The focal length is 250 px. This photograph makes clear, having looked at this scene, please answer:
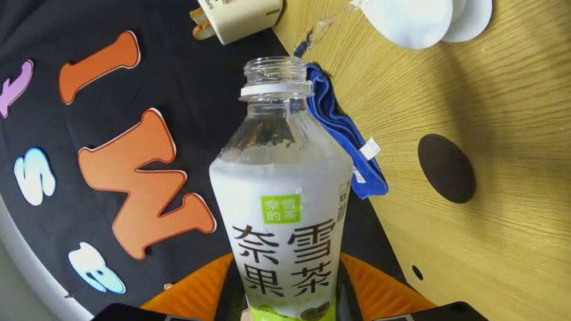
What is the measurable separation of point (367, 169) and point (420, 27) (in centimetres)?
38.3

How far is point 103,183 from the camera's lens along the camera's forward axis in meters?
0.528

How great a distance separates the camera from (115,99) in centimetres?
53.3

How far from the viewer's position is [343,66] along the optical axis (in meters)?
0.368

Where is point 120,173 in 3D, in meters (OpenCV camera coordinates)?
(-0.418, 0.041, 0.528)

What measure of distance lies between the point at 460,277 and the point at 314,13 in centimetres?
57.6

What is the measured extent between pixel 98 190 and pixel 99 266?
35.2cm

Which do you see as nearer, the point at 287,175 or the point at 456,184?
the point at 287,175

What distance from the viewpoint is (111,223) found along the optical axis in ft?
1.787

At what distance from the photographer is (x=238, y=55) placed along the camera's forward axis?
57.4 centimetres

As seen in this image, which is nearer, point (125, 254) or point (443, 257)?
point (443, 257)

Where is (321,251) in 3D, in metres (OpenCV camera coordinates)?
(0.015, 0.043, 0.095)

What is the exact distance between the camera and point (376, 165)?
45.5cm

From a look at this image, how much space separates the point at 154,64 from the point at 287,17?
1.209 feet

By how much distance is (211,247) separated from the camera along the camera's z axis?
0.567m

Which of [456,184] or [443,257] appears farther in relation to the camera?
[443,257]

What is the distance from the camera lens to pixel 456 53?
0.147 meters

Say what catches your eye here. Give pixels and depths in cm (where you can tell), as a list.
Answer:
- dark round coaster [447, 167]: 24.4 cm
- clear water bottle [284, 211]
